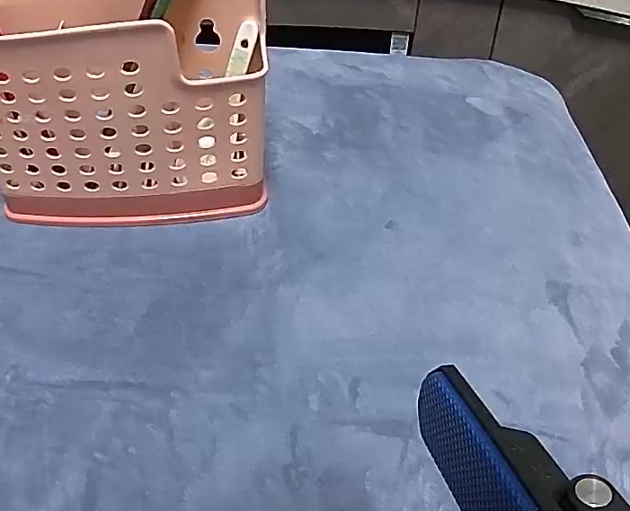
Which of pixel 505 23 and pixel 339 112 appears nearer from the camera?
pixel 339 112

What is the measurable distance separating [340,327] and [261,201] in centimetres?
10.6

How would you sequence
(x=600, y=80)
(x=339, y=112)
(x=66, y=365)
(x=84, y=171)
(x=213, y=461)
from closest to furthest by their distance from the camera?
(x=213, y=461)
(x=66, y=365)
(x=84, y=171)
(x=339, y=112)
(x=600, y=80)

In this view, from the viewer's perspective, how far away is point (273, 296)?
0.327m

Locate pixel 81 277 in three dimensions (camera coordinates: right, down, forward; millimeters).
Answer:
(-143, 14, 322)

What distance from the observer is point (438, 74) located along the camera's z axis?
0.507 m

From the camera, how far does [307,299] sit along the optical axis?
329 mm

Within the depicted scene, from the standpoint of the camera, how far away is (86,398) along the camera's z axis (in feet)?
0.891

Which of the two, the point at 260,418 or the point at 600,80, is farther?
the point at 600,80

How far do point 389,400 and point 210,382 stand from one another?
0.315 ft

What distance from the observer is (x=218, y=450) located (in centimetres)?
26.4

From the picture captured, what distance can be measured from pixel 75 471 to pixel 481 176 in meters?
0.341

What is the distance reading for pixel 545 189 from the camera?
0.412 m

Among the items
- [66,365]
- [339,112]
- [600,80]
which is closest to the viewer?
[66,365]

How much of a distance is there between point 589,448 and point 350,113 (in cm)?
31.1

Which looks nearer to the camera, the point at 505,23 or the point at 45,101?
the point at 45,101

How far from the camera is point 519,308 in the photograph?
33.6cm

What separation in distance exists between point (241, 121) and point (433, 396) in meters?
0.236

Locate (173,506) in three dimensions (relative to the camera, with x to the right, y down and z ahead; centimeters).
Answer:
(-6.3, 12.1, 24.2)

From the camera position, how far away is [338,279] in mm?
340

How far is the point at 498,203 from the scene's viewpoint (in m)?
0.397

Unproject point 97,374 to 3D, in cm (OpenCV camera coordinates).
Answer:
(-11.6, 6.7, 28.1)

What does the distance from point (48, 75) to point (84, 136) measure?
0.149 feet
